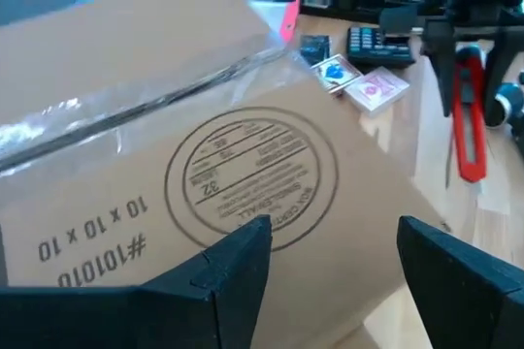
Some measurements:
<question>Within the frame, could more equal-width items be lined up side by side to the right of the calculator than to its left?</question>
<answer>No</answer>
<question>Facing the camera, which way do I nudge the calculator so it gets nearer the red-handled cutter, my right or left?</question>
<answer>Left</answer>
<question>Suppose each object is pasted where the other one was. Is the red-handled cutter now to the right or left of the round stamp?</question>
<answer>Left</answer>
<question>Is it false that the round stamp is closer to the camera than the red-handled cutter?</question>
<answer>No</answer>
